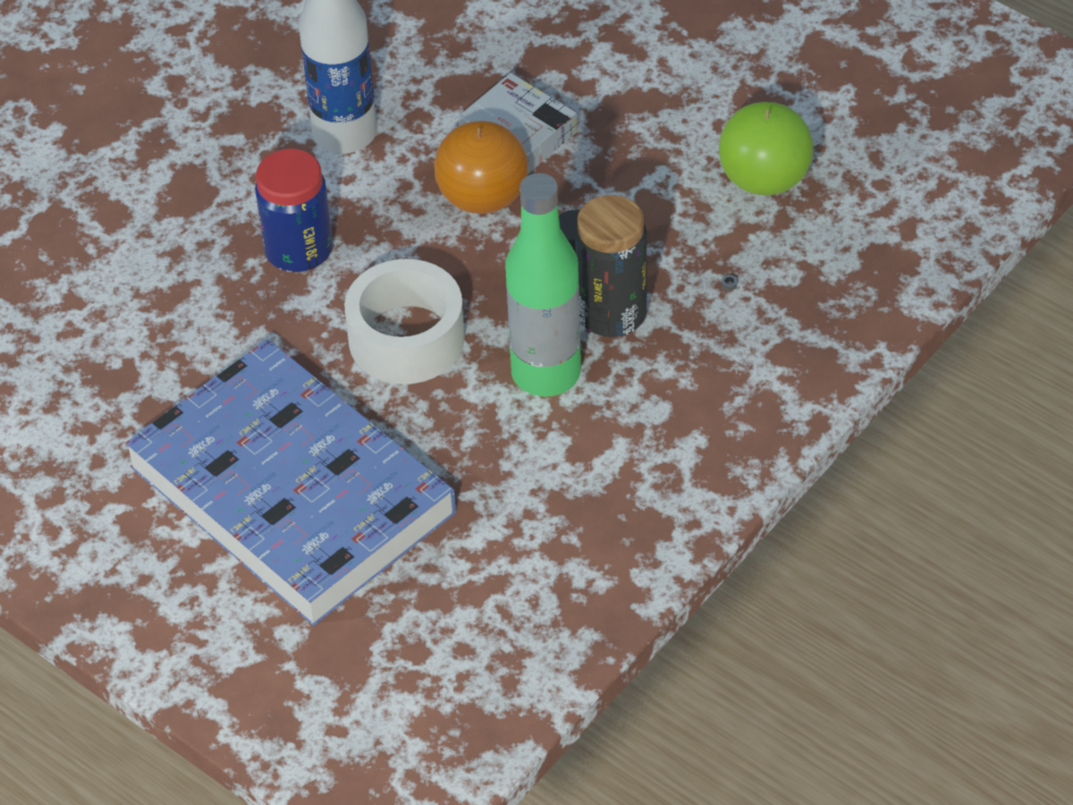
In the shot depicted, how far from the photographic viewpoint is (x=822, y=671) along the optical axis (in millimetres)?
3497

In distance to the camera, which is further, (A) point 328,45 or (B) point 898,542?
(B) point 898,542

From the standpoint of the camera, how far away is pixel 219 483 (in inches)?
99.75

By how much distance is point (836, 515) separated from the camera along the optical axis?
3.63 metres

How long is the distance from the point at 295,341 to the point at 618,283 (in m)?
0.29

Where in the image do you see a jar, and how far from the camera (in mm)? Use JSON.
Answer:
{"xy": [293, 210], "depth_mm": 2653}

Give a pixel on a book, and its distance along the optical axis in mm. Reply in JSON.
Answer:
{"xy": [291, 480], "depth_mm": 2533}

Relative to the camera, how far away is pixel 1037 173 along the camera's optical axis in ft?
9.09

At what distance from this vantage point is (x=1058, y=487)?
365.1 centimetres

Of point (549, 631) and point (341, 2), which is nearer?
point (549, 631)

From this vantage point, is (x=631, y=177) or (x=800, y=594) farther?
(x=800, y=594)

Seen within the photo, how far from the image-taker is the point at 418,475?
2.53 meters

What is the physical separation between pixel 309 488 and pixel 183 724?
0.23 meters

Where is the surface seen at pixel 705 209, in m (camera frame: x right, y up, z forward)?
(0.151, 0.173, 2.754)

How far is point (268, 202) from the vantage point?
2.66m

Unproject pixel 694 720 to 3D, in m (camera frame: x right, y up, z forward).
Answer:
(0.178, -0.359, 3.460)

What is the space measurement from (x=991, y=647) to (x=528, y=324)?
1146mm

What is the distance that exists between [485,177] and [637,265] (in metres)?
0.19

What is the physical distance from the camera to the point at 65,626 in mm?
2488
